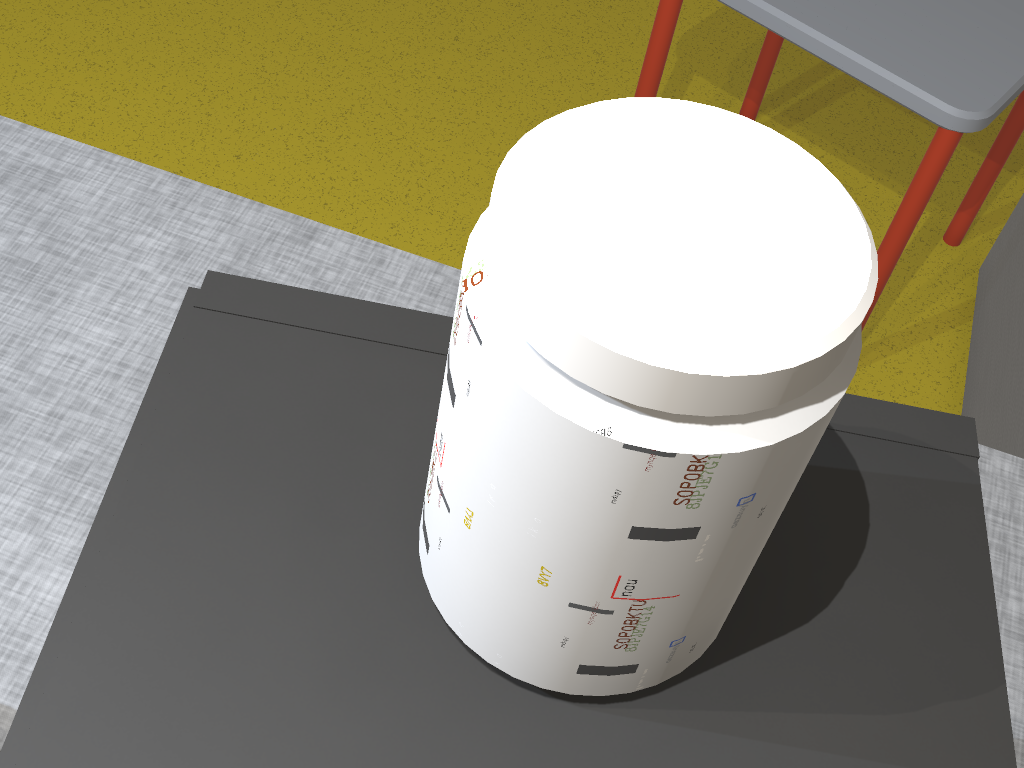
Quick one: depth of the spot at (x=423, y=519), in centimetres? Return JSON. Answer: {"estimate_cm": 31.8}
Quick one: depth of the spot at (x=565, y=318), in centimetres? Return JSON. Answer: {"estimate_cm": 22.8}
Quick one: depth of the jar at pixel (x=635, y=386), in centimetres? Return JSON. Answer: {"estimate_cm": 23.0}
